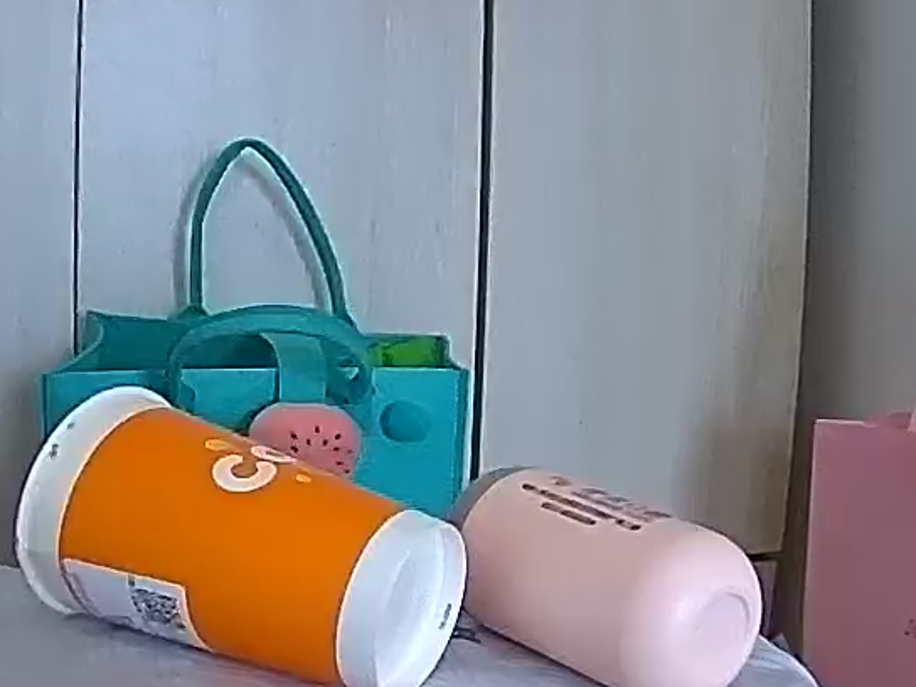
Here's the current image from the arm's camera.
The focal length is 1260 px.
> A crop window starts centred on the image; to bring it closer to the pink cup, should it slide left or right?
right
> Scanning this photo from bottom to top, which of the white lid or the pink cup do you reach last?
the white lid
> Of the white lid or the pink cup, which would a left-moving sweep hit last?
the white lid
> If I pad the canvas so the teal bag near [260, 371] ends up centred, which side needs the extra padding, left or right?
left
> If the photo were rotated 90 degrees clockwise, which would be further right: the white lid or the pink cup?
the white lid
